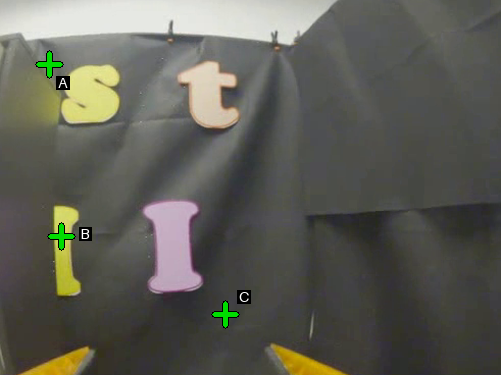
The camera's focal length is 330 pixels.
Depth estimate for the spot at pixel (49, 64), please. 36.9 in
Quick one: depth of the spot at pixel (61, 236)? 34.1 in
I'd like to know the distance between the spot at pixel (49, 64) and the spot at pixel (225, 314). 44.0 in
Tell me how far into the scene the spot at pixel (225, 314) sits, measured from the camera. 36.5 in
